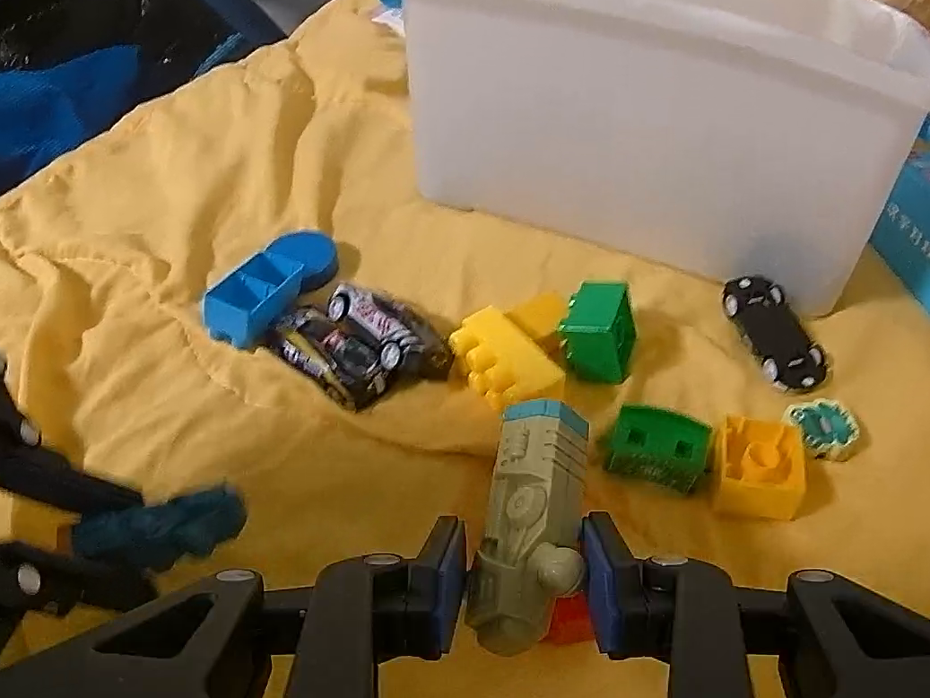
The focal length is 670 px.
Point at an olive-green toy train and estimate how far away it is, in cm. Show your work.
Location: (534, 482)
Edge pixels: (512, 655), (562, 402)
Size in pixels = sqrt((562 - 512)**2 + (655 - 402)**2) = 258 px
Real size ~ 5.5 cm
Depth = focal length * real size / size in pixels = 670 * 5.5 / 258 = 14.3 cm
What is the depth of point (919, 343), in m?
0.302
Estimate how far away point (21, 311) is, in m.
0.270
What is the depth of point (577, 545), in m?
0.132
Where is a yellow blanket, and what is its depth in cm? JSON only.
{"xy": [126, 205], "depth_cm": 34.1}
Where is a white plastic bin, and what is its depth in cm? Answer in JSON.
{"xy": [664, 132], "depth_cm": 27.3}
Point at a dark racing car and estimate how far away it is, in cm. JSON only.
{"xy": [360, 346], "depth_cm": 25.7}
